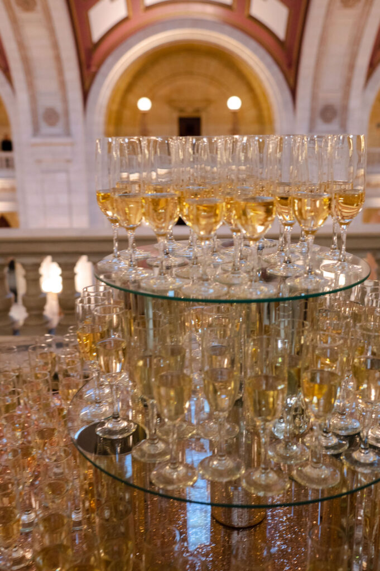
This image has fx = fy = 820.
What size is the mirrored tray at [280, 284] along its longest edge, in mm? 370 mm
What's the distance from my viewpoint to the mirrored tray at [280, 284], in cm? 112.2 cm
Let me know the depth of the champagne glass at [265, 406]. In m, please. 1.067 m
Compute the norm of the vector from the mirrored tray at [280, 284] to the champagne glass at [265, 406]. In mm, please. 169 mm
